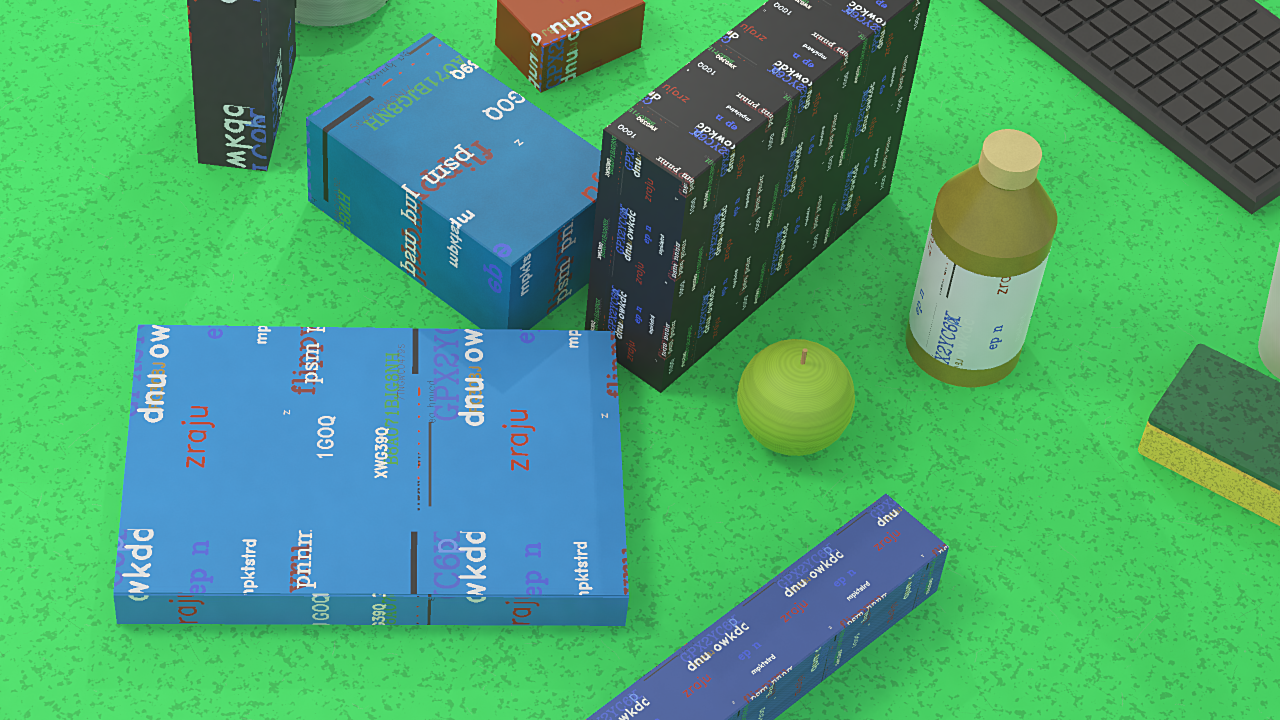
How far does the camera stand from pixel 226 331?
1.43 metres

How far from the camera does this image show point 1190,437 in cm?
142.4

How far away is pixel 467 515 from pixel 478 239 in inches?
6.04

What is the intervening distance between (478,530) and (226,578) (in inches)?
4.96

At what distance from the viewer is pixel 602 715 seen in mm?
1279

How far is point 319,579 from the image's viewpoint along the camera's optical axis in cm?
133.3

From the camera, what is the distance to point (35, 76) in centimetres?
157.2

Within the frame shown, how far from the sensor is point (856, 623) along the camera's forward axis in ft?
4.36

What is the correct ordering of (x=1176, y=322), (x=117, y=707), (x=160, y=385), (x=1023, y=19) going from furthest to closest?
(x=1023, y=19)
(x=1176, y=322)
(x=160, y=385)
(x=117, y=707)

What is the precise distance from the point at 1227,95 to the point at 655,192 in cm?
43.3

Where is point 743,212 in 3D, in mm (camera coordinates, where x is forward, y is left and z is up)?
(1407, -53, 76)

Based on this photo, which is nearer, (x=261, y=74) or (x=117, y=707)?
(x=117, y=707)

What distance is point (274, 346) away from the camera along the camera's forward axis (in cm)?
142.5

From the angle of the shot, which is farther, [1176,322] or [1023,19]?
[1023,19]

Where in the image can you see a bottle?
(982, 265)

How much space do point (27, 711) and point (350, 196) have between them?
34.4cm

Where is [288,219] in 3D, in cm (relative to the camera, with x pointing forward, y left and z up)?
(151.6, 19.4, 7.8)

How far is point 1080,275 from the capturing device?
5.034 ft
